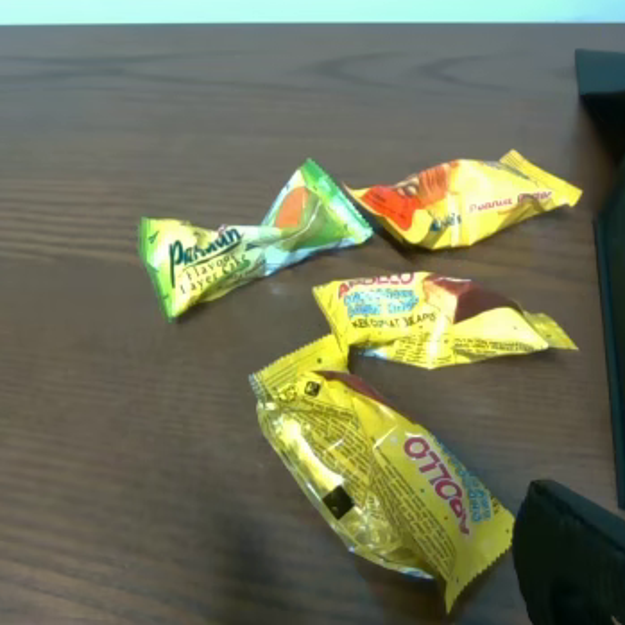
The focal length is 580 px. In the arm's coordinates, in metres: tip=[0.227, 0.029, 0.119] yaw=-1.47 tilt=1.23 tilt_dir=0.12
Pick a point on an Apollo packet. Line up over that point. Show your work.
Apollo packet: at (428, 321)
Spot straight below the gripper: below the picture
Error right in the picture ≈ 0.079 m
Error up in the picture ≈ 0.137 m
Picture right, in the arm's axes = (cos(yaw), sin(yaw)) = (cos(-1.47), sin(-1.47)) = (0.101, -0.995)
Picture up, in the arm's axes = (-sin(yaw), cos(yaw)) = (0.995, 0.101)
Move = error right * picture right + error up * picture up = 0.079 * (0.101, -0.995) + 0.137 * (0.995, 0.101) = (0.144, -0.065) m
Target = tip + move = (0.227, 0.029) + (0.144, -0.065) = (0.371, -0.036) m
Distance to move = sqrt(0.144^2 + (-0.065)^2) = 0.158 m
Lined up already (within 0.02 m)? 0.158 >= 0.02, so no
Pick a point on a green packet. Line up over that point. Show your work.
Green packet: at (201, 260)
Spot straight below the gripper: below the picture
Error right in the picture ≈ -0.026 m
Error up in the picture ≈ 0.178 m
Picture right, in the arm's axes = (cos(yaw), sin(yaw)) = (cos(-1.47), sin(-1.47)) = (0.101, -0.995)
Picture up, in the arm's axes = (-sin(yaw), cos(yaw)) = (0.995, 0.101)
Move = error right * picture right + error up * picture up = -0.026 * (0.101, -0.995) + 0.178 * (0.995, 0.101) = (0.174, 0.044) m
Target = tip + move = (0.227, 0.029) + (0.174, 0.044) = (0.401, 0.073) m
Distance to move = sqrt(0.174^2 + 0.044^2) = 0.179 m
Lined up already (within 0.02 m)? 0.179 >= 0.02, so no
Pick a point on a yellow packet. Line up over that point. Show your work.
Yellow packet: at (405, 505)
Spot straight below the gripper: below the picture
Error right in the picture ≈ 0.052 m
Error up in the picture ≈ 0.048 m
Picture right, in the arm's axes = (cos(yaw), sin(yaw)) = (cos(-1.47), sin(-1.47)) = (0.101, -0.995)
Picture up, in the arm's axes = (-sin(yaw), cos(yaw)) = (0.995, 0.101)
Move = error right * picture right + error up * picture up = 0.052 * (0.101, -0.995) + 0.048 * (0.995, 0.101) = (0.053, -0.047) m
Target = tip + move = (0.227, 0.029) + (0.053, -0.047) = (0.280, -0.018) m
Distance to move = sqrt(0.053^2 + (-0.047)^2) = 0.071 m
Lined up already (within 0.02 m)? 0.071 >= 0.02, so no
